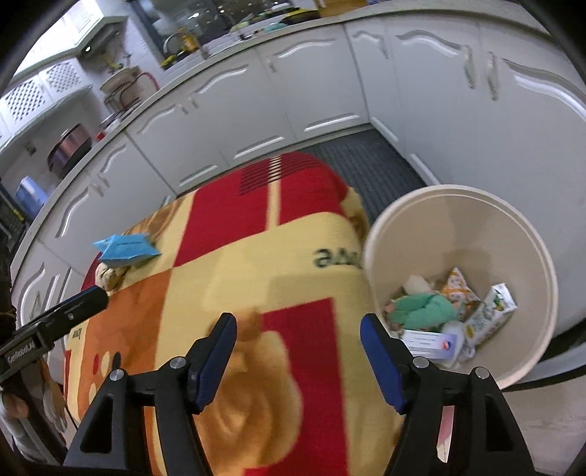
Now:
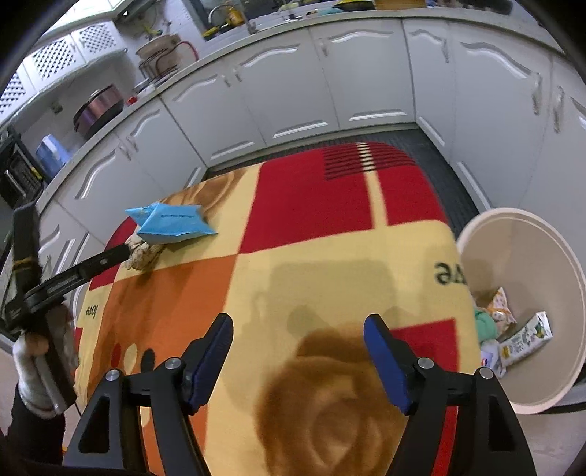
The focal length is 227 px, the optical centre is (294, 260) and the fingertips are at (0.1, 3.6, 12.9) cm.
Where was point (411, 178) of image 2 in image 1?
[308, 179]
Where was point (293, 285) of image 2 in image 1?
[207, 286]
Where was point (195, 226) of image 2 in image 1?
[143, 250]
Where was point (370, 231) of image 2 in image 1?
[265, 232]
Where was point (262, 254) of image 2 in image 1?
[189, 265]
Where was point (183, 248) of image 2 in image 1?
[139, 269]
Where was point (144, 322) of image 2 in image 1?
[113, 336]
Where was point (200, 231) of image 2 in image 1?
[147, 253]
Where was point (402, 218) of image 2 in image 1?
[292, 216]
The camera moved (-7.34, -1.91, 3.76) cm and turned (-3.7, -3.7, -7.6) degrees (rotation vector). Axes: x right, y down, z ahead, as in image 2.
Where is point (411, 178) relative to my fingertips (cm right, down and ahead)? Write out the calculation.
Same point in image 1: (308, 179)
Lens distortion: too large to triangulate
Depth: about 19.6 cm
Right of the camera: about 11.8 cm
Down from the camera: about -8.3 cm
Offset = (right, down, depth) - fingertips = (11.8, -8.3, 19.6) - (0.1, 3.6, 12.9) = (11.7, -11.9, 6.7) cm
If I closed now, would that point be between the fingertips? no
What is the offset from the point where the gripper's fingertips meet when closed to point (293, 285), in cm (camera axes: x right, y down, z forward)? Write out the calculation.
Same point in image 1: (207, 286)
Lens distortion: too large to triangulate
Depth: about 17.6 cm
Right of the camera = (x - centre x) * depth / focal length = (293 - 294) * 17.6 / 227 = -0.1 cm
Down from the camera = (y - centre y) * depth / focal length = (285 - 260) * 17.6 / 227 = 1.9 cm
Offset = (right, down, depth) - fingertips = (-0.1, 1.9, 17.6) - (0.1, 3.6, 12.9) = (-0.2, -1.7, 4.7) cm
If I closed now, would that point be between the fingertips? no
